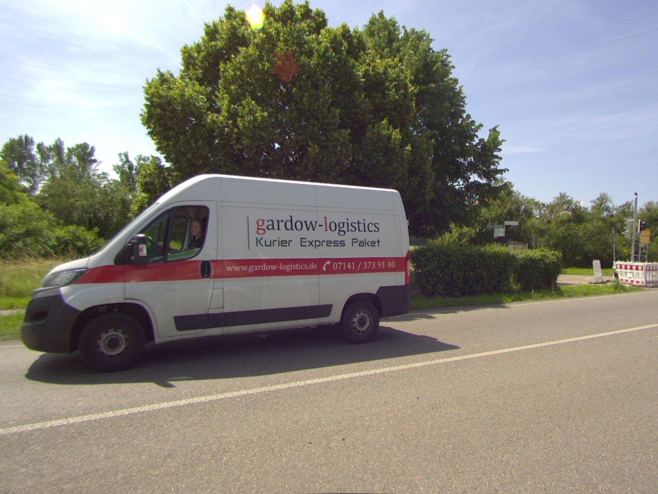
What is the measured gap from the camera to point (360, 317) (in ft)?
21.6

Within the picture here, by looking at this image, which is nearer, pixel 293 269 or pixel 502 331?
pixel 293 269

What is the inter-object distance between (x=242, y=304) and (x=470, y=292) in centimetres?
965

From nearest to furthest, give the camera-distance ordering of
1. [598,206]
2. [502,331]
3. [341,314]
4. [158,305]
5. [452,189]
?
[158,305]
[341,314]
[502,331]
[452,189]
[598,206]

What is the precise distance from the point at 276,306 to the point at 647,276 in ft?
69.9

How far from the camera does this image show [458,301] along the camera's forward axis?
1161 centimetres

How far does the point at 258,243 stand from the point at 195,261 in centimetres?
87

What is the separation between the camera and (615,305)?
10745 millimetres

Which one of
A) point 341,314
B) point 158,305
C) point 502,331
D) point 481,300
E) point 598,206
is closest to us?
point 158,305

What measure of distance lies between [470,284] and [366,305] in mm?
8038

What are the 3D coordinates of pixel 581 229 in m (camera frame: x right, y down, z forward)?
(21.62, -1.49, 33.66)

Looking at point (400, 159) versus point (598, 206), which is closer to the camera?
point (400, 159)

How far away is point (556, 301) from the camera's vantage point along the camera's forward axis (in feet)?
38.0

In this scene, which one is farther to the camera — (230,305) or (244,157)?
(244,157)

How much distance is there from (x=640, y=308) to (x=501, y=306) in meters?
3.50

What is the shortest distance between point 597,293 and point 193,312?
14.2 metres

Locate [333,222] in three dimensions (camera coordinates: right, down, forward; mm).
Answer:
(72, -361, 6259)

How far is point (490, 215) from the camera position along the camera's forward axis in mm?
31222

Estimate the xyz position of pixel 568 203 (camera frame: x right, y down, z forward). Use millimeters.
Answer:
(22725, -3912, 37314)

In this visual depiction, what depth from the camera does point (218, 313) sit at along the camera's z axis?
5424 millimetres

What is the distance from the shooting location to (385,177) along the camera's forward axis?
12.6 m

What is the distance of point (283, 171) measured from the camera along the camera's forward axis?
38.0ft

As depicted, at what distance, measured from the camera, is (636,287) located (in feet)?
52.6
